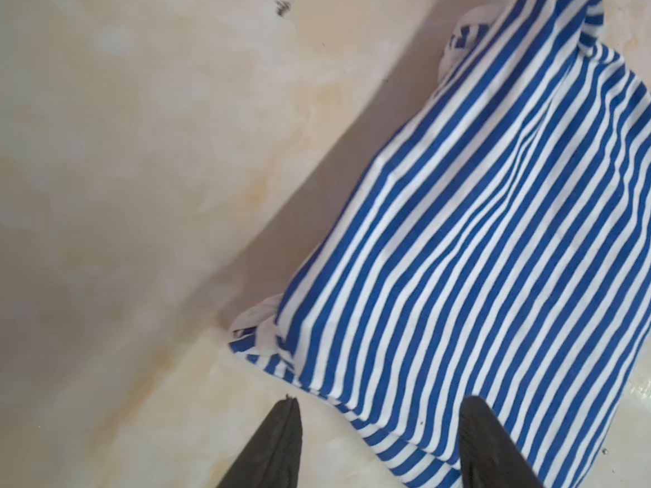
> The striped cloth at column 487, row 275 — depth (mm)? Roughly is fine. Answer in a sentence.
That's 191 millimetres.
> Tell me the sideways distance I'd have to cover to line up with the striped cloth at column 487, row 275. [mm] Roughly is fine. Reply in plain English.
Roughly 59 millimetres to the right for the striped cloth at column 487, row 275.
